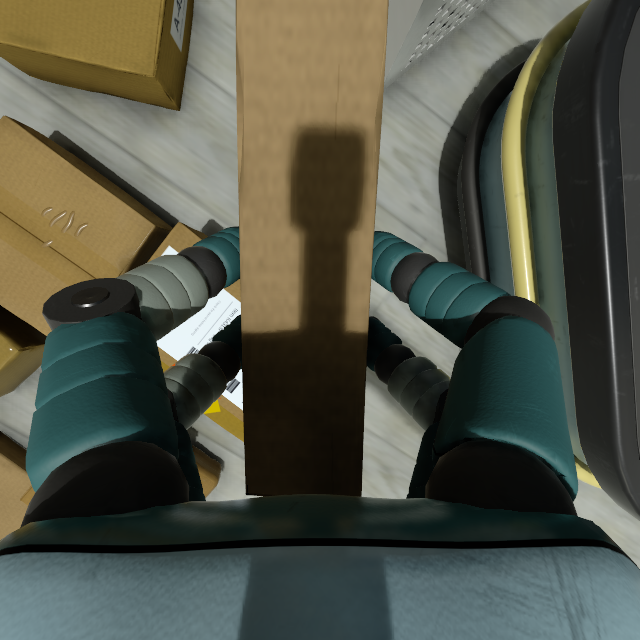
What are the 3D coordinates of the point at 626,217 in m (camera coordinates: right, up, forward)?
(0.183, 0.061, 0.197)

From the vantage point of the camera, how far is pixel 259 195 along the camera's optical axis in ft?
0.27

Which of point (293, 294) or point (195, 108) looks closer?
point (293, 294)

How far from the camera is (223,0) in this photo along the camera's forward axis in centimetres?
38.9

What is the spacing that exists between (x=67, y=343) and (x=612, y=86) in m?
0.28

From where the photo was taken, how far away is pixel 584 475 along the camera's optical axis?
0.30 meters

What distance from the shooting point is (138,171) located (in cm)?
41.0

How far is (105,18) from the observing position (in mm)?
323

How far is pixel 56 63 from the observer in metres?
0.34

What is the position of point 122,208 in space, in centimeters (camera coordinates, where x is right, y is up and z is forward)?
(-20.3, 11.5, 34.0)

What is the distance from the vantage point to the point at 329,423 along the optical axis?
0.298 ft

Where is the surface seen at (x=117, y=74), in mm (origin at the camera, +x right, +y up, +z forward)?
(-208, 252, 340)

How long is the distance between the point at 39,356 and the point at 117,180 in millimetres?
237

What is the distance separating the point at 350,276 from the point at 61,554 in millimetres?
72

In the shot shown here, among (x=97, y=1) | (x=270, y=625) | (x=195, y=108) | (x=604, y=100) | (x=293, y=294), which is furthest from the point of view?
(x=195, y=108)

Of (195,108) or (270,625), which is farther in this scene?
(195,108)

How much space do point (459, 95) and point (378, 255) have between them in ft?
1.43

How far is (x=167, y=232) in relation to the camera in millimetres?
377

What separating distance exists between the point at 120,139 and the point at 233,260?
425mm

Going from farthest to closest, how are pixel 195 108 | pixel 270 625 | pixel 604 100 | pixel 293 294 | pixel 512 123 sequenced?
1. pixel 195 108
2. pixel 512 123
3. pixel 604 100
4. pixel 293 294
5. pixel 270 625

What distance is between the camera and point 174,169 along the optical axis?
1.349 ft

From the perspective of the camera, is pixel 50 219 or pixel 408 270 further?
pixel 50 219

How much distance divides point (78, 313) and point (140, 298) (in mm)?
12
